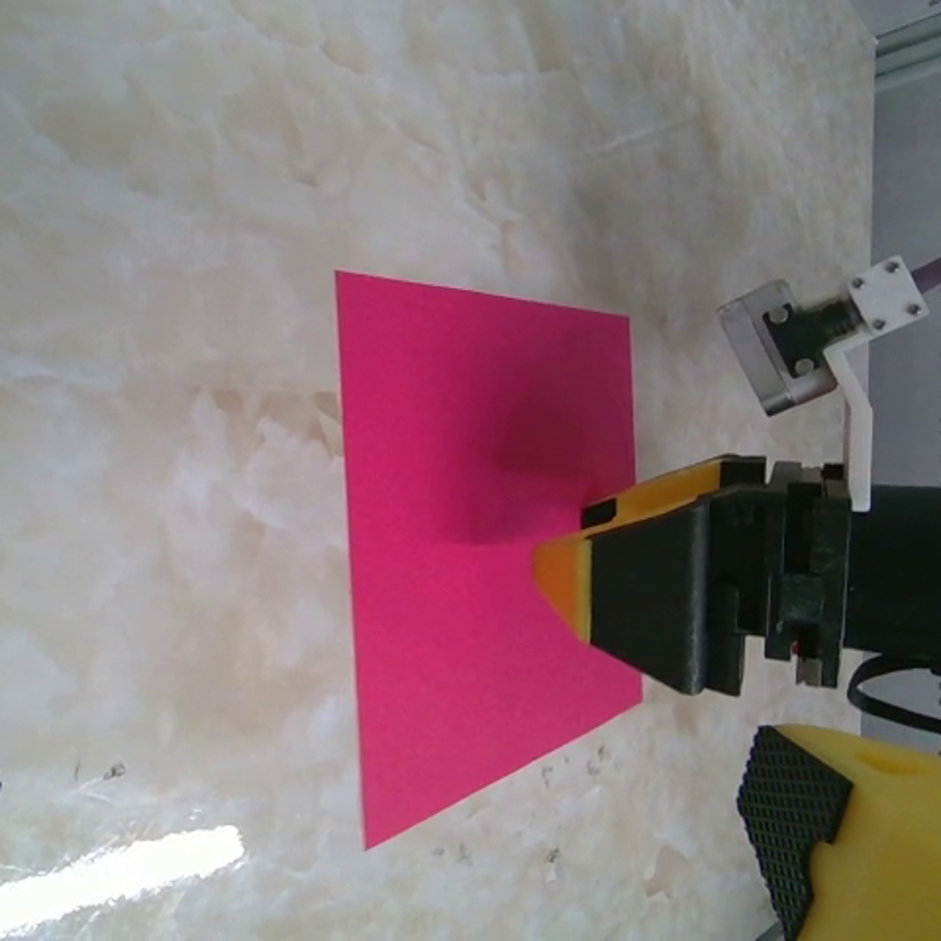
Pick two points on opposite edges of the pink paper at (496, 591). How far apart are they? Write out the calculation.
Actual size ≈ 18.9 cm
Endpoints: (482, 294), (505, 775)
Size in the image = √((505 − 482)² + (775 − 294)²) = 482 px
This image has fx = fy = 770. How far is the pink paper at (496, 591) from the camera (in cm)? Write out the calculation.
Distance = focal length × actual size / size in the image = 770 × 18.9 / 482 = 30.2 cm
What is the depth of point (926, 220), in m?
0.706
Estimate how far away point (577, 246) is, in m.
0.343
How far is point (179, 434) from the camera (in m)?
0.208
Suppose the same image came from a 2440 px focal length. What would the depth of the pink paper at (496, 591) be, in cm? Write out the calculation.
Distance = focal length × actual size / size in the image = 2440 × 18.9 / 482 = 95.7 cm
